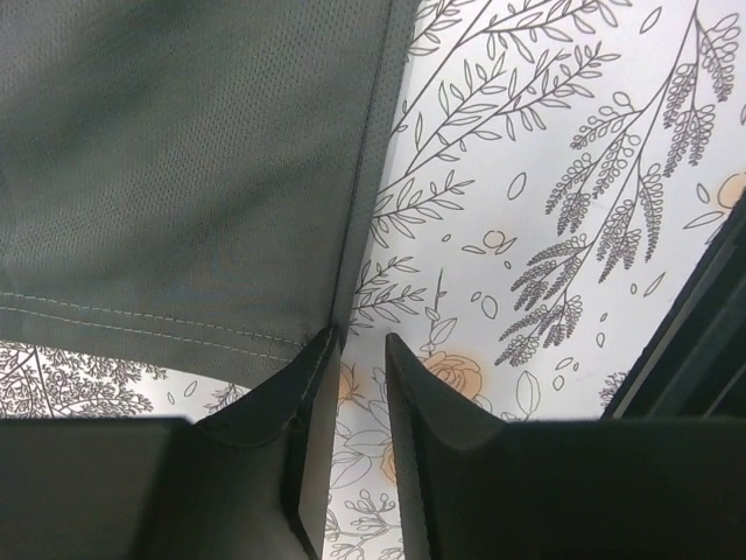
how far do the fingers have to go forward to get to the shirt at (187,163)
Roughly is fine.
Roughly 2cm.

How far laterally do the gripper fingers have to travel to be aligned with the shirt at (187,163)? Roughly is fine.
That's 5cm to the left.

